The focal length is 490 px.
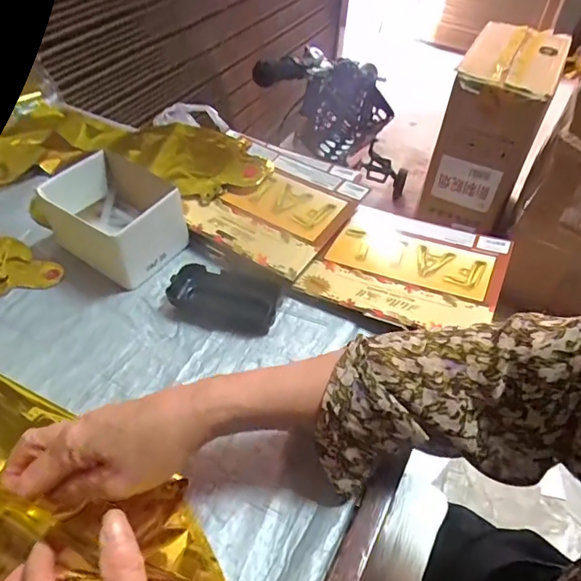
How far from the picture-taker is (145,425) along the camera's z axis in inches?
12.46

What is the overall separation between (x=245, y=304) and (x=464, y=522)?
1.084ft

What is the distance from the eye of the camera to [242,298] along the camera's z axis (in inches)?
19.66

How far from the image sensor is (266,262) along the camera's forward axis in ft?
1.676

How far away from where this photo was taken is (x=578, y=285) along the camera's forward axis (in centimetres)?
137.6

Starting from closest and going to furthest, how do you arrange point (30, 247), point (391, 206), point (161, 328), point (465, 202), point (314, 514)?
point (314, 514) < point (161, 328) < point (30, 247) < point (465, 202) < point (391, 206)

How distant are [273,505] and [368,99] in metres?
0.948

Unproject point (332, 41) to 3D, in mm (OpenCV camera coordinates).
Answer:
(161, -941, 1852)

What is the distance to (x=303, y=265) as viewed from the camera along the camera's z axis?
0.504 m

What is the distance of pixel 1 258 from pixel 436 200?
135.3 centimetres

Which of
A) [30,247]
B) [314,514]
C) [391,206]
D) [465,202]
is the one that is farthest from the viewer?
[391,206]

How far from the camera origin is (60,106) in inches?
28.83

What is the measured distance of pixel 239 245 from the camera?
529 mm

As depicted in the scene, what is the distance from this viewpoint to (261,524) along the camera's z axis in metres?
0.360

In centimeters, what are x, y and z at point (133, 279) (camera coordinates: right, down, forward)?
(-16.1, -1.2, 50.7)

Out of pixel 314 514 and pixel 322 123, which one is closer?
pixel 314 514

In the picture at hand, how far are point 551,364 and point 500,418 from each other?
55 millimetres

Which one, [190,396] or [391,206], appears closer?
[190,396]

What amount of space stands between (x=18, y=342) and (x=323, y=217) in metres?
0.332

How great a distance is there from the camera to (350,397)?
0.324m

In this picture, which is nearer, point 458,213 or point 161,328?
point 161,328

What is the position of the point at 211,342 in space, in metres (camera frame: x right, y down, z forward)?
(-0.076, 0.050, 0.473)

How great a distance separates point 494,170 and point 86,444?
56.84 inches
